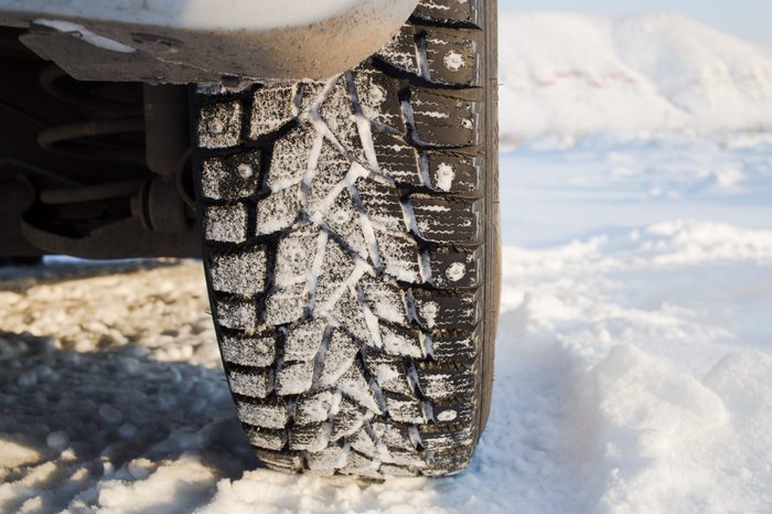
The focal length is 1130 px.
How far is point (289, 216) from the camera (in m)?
0.82
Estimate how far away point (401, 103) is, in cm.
80.8
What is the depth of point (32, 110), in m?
1.13
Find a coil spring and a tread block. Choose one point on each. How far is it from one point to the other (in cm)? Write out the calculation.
Coil spring: at (92, 127), depth ≈ 104.3 cm
Tread block: at (342, 118), depth ≈ 80.7 cm
Offset across the image ≈ 24.0 cm
Depth offset = 104.3 − 80.7 = 23.6 cm
Straight-line distance = √(offset across the image² + depth offset²) = √(24.0² + 23.6²) = 33.7 cm
